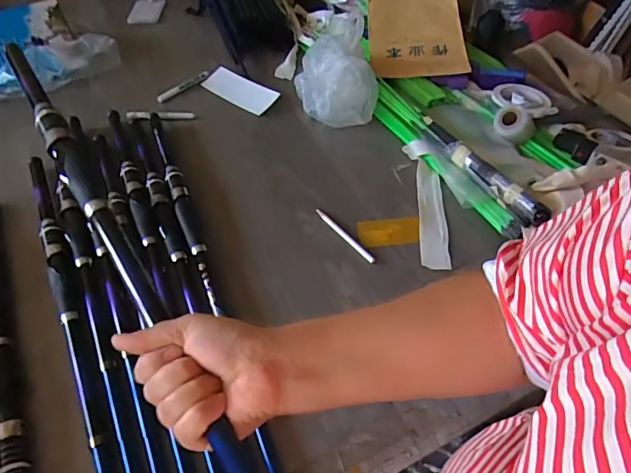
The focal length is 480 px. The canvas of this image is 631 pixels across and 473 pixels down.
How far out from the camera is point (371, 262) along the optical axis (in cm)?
65.7

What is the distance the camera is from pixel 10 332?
0.602 meters

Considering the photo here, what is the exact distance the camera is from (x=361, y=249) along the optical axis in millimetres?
670

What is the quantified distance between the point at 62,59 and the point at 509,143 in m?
0.846

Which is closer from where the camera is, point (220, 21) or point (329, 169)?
point (329, 169)

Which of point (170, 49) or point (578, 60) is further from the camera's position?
point (578, 60)

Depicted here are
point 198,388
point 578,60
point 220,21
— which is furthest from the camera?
point 578,60

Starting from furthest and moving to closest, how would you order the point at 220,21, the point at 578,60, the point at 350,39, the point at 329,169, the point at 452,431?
the point at 578,60 → the point at 220,21 → the point at 350,39 → the point at 329,169 → the point at 452,431

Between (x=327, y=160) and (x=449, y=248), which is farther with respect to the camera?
(x=327, y=160)

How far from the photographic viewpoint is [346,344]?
33.2 cm

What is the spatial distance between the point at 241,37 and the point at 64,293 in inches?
26.56

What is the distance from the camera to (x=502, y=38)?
1047 mm

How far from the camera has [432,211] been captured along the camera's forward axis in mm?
706

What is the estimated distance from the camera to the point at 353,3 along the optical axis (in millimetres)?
1139

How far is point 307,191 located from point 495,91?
1.354 ft

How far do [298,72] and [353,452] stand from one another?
735 mm

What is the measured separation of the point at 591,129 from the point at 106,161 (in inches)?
32.52

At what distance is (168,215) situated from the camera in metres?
0.704

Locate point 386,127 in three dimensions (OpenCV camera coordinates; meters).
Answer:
(0.129, -0.197, 0.859)

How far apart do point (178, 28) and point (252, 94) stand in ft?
1.155

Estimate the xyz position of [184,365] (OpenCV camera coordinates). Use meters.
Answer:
(-0.085, 0.085, 0.320)

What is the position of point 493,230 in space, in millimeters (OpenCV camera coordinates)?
(255, -8, 672)

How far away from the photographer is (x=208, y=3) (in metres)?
1.134
